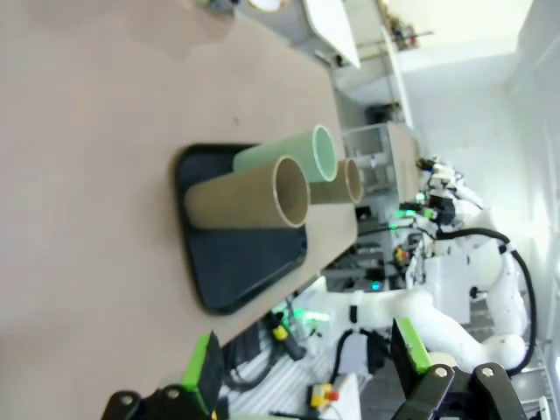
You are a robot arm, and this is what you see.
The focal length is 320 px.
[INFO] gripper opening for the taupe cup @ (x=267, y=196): 72mm.
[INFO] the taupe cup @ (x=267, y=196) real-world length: 169mm.
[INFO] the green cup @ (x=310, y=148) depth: 449mm.
